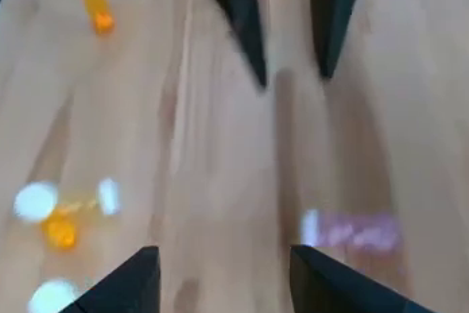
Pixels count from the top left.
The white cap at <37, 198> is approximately 0.028 meters in width.
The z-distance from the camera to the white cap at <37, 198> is 0.291 meters.
